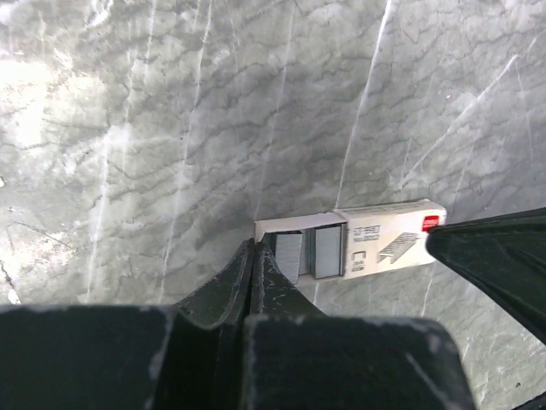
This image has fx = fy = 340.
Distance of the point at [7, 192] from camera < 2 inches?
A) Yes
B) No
B
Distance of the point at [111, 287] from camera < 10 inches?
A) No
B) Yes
B
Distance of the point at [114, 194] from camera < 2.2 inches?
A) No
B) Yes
A
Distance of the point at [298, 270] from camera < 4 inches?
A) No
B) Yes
A
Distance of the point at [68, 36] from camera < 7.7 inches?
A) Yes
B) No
A
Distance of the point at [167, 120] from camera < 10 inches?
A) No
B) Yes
B
